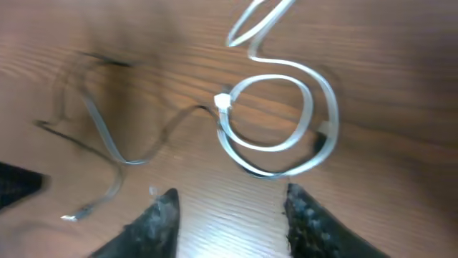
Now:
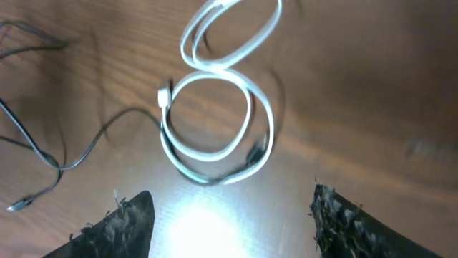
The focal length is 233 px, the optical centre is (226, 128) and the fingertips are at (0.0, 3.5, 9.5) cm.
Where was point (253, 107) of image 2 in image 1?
[312, 99]
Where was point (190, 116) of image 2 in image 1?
[249, 114]
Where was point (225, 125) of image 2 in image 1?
[285, 118]
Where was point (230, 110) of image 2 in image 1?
[289, 105]
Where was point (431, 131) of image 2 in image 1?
out of view
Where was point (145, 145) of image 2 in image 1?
[205, 146]
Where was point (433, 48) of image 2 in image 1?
out of view
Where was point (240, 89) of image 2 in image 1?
[296, 85]
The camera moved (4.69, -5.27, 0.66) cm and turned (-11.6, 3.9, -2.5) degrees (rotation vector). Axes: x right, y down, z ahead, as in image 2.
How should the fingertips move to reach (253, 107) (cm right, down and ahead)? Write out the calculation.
Same point in image 1: (312, 99)
Lens distortion: small
With the camera's turn undone = (312, 99) rotated by (11.6, -3.9, 2.5) degrees = (300, 54)
Shift in y = 54 - 107 = -53 px
Pixels from centre = 54 - 128 = -74 px
Depth = (focal length × move down - pixels from centre × move ahead) / shift = (233 × (-5.27) - (-74) × 0.66) / (-53) = (-1227.91 - (-48.84)) / (-53) = -1179.07 / (-53) = 22.2 cm
Right of the camera = (x - centre x) × depth / focal length = (253 - 226) × 22.2 / 233 = 2.6 cm
Down from the camera = (y - centre y) × depth / focal length = (107 - 128) × 22.2 / 233 = -2.0 cm
Offset = (right, down, depth) - fingertips = (2.6, -2.0, 22.2) - (0.0, 3.5, 9.5) = (2.6, -5.5, 12.7) cm
Between the fingers? no
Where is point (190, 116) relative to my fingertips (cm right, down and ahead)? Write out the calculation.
Same point in image 1: (249, 114)
Lens distortion: small
With the camera's turn undone = (249, 114) rotated by (11.6, -3.9, 2.5) degrees = (235, 66)
Shift in y = 66 - 116 = -50 px
Pixels from centre = 66 - 128 = -62 px
Depth = (focal length × move down - pixels from centre × move ahead) / shift = (233 × (-5.27) - (-62) × 0.66) / (-50) = (-1227.91 - (-40.92)) / (-50) = -1186.99 / (-50) = 23.7 cm
Right of the camera = (x - centre x) × depth / focal length = (190 - 226) × 23.7 / 233 = -3.7 cm
Down from the camera = (y - centre y) × depth / focal length = (116 - 128) × 23.7 / 233 = -1.2 cm
Offset = (right, down, depth) - fingertips = (-3.7, -1.2, 23.7) - (0.0, 3.5, 9.5) = (-3.7, -4.7, 14.2) cm
Between the fingers? no
